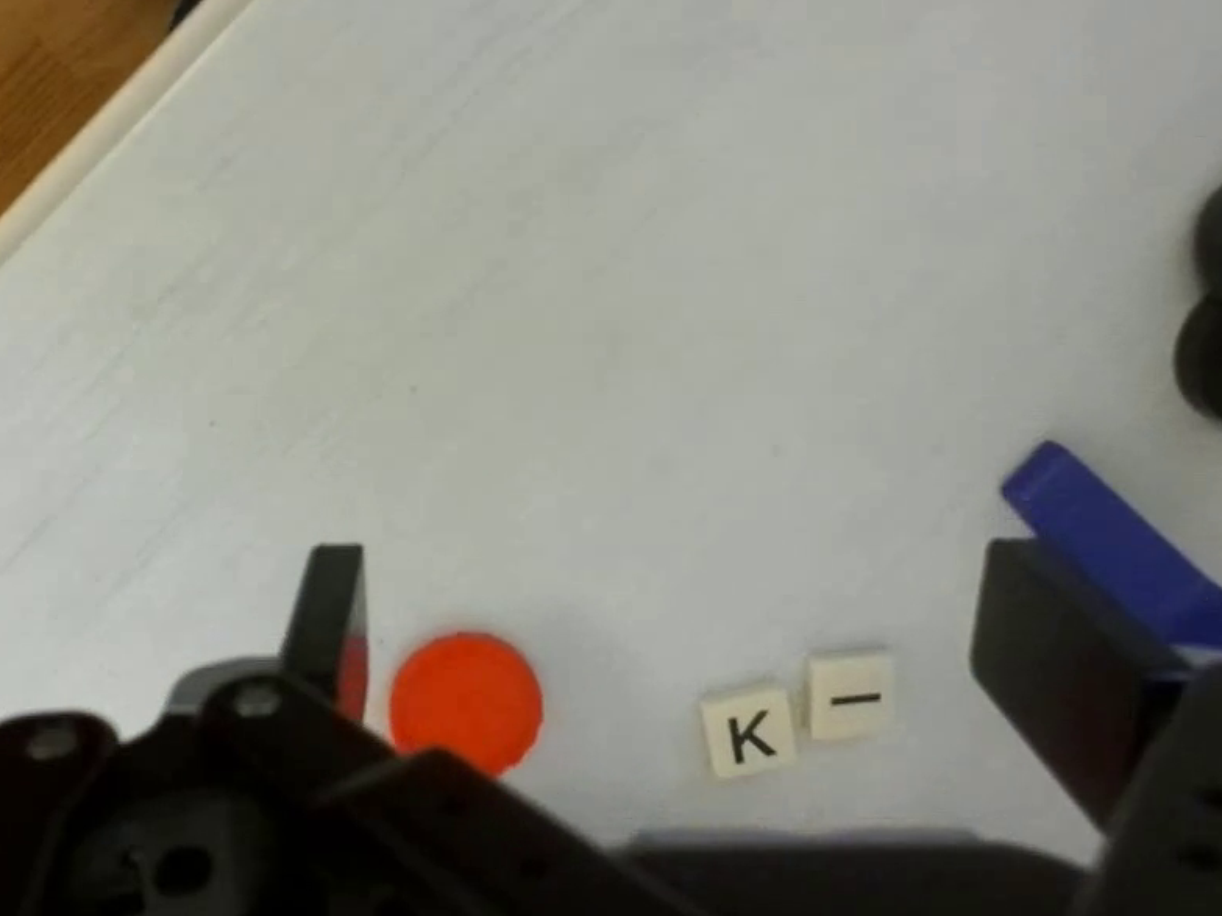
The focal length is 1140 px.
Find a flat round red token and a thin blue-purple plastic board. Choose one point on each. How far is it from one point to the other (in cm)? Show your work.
Flat round red token: pixel (467, 701), depth ~ 23.7 cm
Thin blue-purple plastic board: pixel (1152, 570), depth ~ 22.7 cm
Gap across the image ~ 13.8 cm
Depth gap = 23.7 - 22.7 = 1.0 cm
Total distance = sqrt(gap across the image**2 + depth gap**2) = sqrt(13.8**2 + 1.0**2) = 13.8 cm
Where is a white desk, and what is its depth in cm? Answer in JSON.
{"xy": [645, 262], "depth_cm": 22.0}
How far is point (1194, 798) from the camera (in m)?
0.092
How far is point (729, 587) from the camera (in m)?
0.240
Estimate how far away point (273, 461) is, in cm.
22.3
